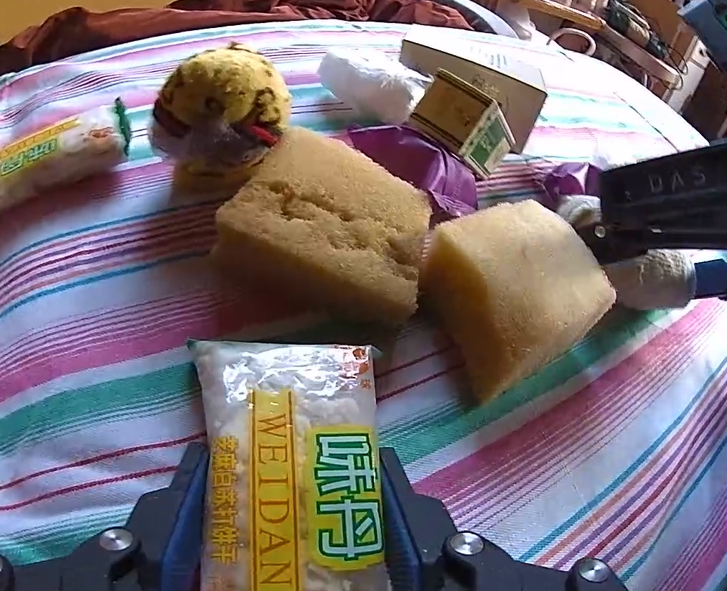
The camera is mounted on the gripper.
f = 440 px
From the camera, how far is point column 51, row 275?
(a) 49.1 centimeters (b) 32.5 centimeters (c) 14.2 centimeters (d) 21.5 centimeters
(c)
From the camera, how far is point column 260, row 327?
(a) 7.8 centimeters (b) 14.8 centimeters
(b)
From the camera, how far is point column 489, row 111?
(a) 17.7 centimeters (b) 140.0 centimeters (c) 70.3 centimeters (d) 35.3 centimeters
(a)
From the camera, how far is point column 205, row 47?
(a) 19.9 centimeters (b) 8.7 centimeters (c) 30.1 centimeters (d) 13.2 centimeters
(c)
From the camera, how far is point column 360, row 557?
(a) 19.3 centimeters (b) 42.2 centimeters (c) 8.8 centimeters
(c)
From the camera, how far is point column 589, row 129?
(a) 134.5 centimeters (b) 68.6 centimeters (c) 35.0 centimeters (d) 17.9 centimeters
(c)
